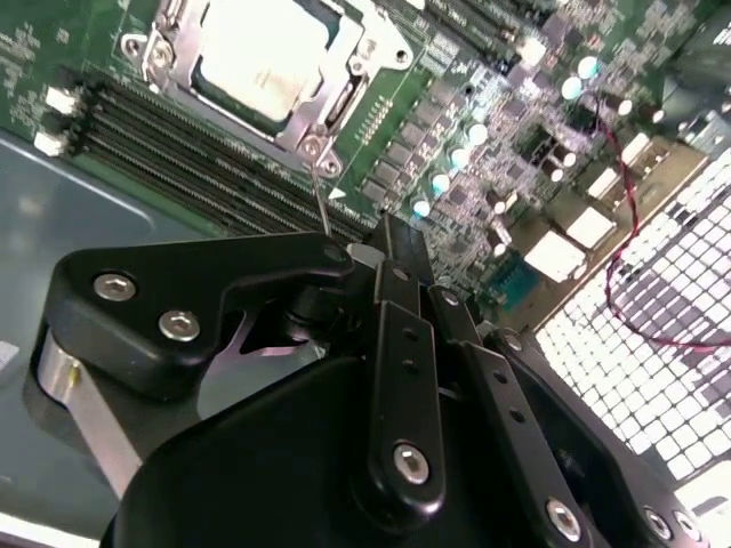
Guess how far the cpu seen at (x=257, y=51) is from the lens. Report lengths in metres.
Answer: 0.178 metres
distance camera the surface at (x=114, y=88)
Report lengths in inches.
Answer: 7.5 inches
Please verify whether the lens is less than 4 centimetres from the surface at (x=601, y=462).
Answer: no
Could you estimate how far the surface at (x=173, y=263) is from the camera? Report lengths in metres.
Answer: 0.086 metres
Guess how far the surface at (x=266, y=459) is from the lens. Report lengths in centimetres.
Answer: 6.4 centimetres
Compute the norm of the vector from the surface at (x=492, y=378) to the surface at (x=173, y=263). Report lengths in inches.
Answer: 2.7 inches
